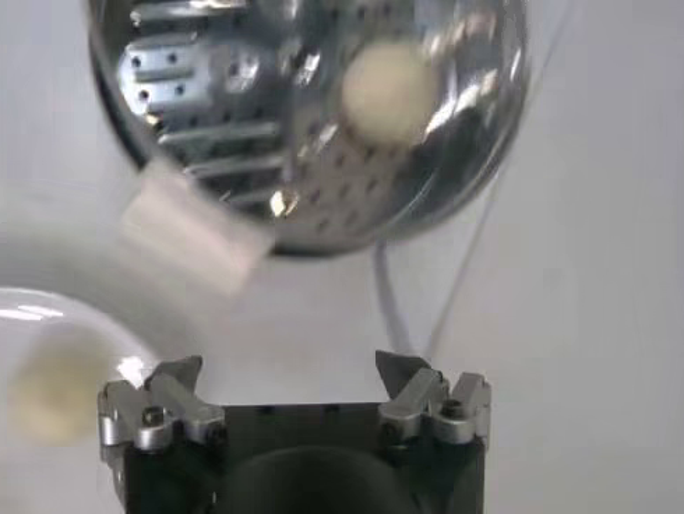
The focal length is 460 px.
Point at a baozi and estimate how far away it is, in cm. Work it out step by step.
Position in the image: (390, 90)
Endpoints: (385, 146), (392, 43)
Size in the image = √((392 − 385)² + (146 − 43)²) = 103 px
Physical size ≈ 7.3 cm
Depth = focal length × physical size / size in the image = 460 × 7.3 / 103 = 32.6 cm
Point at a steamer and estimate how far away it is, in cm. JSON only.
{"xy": [249, 154], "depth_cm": 33.4}
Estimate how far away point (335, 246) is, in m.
0.329
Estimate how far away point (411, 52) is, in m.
0.331
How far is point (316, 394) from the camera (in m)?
0.489
